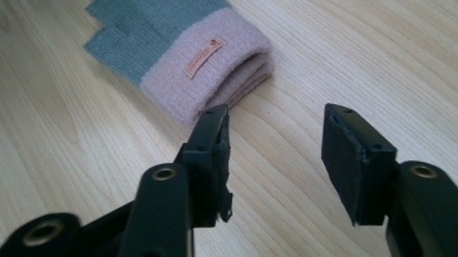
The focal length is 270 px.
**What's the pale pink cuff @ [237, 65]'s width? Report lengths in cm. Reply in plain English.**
The width of the pale pink cuff @ [237, 65] is 7.8cm.

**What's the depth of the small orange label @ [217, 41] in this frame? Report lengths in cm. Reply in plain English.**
In camera coordinates, the small orange label @ [217, 41] has a depth of 17.3cm.

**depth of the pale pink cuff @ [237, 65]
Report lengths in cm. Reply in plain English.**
The pale pink cuff @ [237, 65] has a depth from the camera of 17.3cm.

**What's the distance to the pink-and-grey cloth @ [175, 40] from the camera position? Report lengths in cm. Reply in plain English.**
Relative to the camera, the pink-and-grey cloth @ [175, 40] sits at a depth of 18.7cm.

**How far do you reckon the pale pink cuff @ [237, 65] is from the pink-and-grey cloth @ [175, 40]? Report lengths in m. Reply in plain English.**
The 3D distance between the pale pink cuff @ [237, 65] and the pink-and-grey cloth @ [175, 40] comes to 0.050m.

